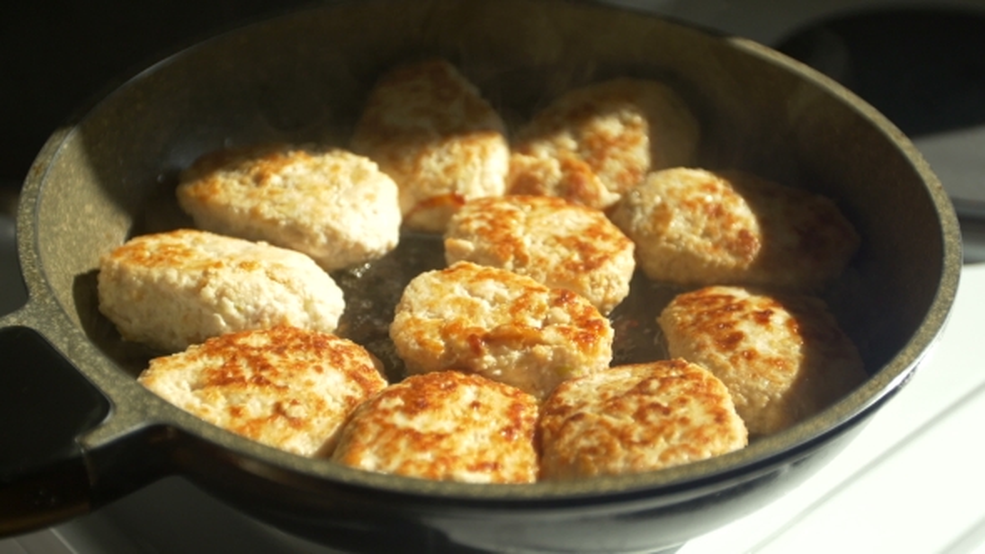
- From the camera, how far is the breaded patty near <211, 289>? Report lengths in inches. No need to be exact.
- roughly 17 inches
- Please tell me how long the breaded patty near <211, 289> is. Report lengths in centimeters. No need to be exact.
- roughly 7 centimeters
